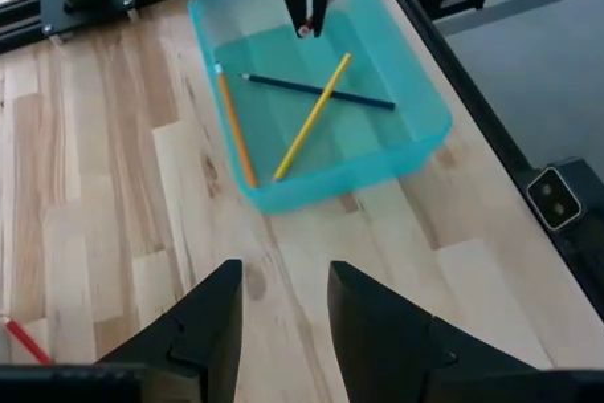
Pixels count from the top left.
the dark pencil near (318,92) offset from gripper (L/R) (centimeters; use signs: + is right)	5.8
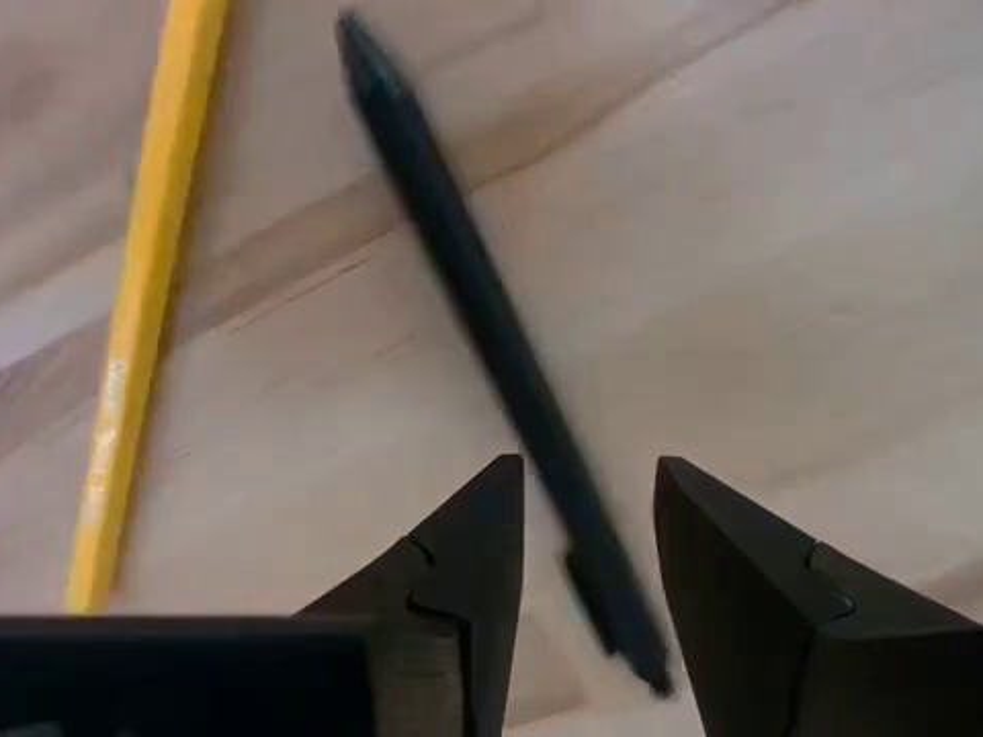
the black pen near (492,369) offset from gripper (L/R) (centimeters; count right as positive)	-1.8
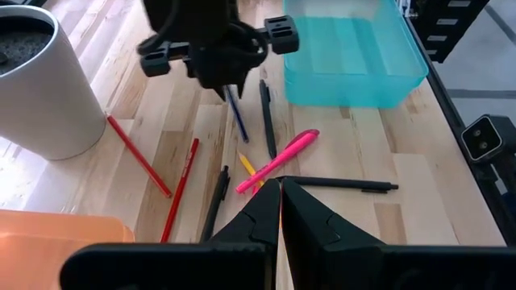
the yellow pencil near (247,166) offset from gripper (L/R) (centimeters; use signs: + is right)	-2.7
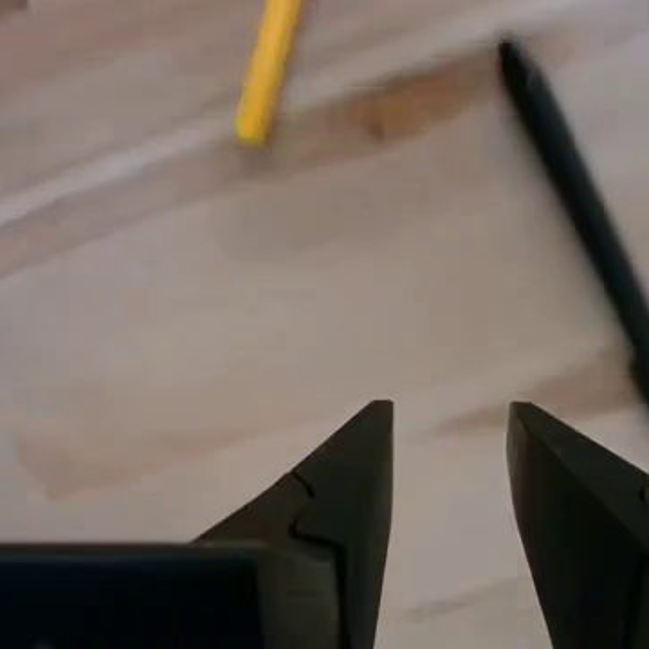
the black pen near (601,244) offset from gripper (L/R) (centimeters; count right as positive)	4.5
